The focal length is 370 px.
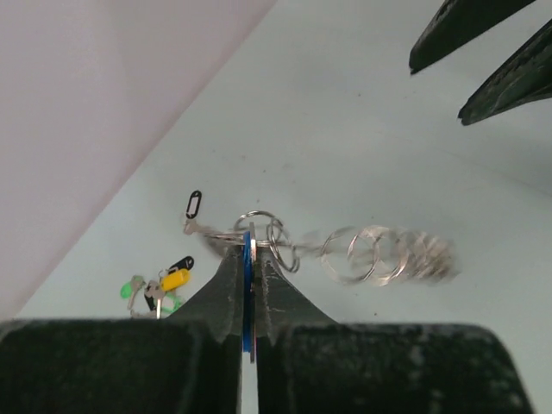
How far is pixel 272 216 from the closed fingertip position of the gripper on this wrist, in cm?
35.8

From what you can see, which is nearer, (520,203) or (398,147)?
(520,203)

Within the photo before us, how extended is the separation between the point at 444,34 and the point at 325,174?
1.082ft

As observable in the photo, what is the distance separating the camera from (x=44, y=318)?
63.8 centimetres

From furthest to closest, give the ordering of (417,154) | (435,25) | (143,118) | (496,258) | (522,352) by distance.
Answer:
(143,118), (417,154), (496,258), (522,352), (435,25)

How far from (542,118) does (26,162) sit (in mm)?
695

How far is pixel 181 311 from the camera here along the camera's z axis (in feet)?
0.28

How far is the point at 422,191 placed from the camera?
16.92 inches

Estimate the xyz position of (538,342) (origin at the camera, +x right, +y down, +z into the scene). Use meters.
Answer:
(0.227, 0.118, 0.332)

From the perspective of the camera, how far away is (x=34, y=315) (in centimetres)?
65.4

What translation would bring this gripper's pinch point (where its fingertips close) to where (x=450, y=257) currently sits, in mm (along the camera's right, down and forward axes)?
(189, 33, 241)

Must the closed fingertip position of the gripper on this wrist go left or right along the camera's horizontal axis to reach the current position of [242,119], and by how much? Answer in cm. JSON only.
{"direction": "left", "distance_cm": 4.6}

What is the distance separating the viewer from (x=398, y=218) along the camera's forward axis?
0.43 m

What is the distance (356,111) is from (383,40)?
12.2 centimetres

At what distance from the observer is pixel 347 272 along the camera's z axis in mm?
432

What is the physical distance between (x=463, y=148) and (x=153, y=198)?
0.47m

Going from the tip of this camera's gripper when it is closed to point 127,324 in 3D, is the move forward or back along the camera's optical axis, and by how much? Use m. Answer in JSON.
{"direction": "back", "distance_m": 0.115}

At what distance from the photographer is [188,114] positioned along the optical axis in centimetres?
68.0

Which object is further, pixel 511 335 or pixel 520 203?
pixel 520 203

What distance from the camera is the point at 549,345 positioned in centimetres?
32.8

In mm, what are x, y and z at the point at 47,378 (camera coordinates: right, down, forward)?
(-19, 15, 30)

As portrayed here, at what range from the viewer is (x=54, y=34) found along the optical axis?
50.2cm

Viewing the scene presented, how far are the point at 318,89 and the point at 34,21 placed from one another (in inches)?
15.92

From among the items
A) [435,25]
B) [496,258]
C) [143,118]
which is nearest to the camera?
[435,25]

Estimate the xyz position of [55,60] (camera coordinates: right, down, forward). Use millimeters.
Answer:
(-321, -213, 519)

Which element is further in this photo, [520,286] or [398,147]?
[398,147]

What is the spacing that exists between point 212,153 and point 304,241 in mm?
236
